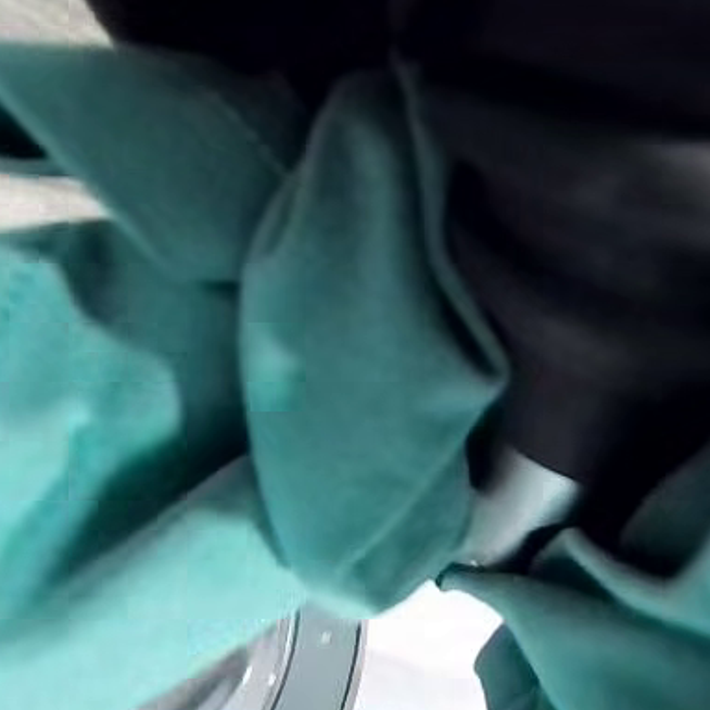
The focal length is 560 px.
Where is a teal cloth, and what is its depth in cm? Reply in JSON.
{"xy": [162, 425], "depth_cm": 7.3}
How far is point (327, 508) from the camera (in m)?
0.071
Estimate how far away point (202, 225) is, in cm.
7.1
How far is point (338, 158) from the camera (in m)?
0.064
